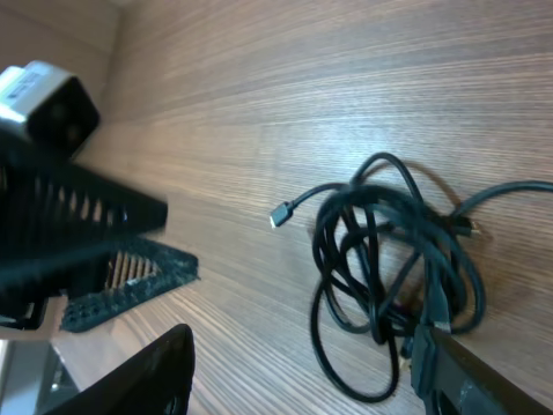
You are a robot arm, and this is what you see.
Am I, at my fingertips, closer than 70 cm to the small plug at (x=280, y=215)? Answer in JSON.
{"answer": true}

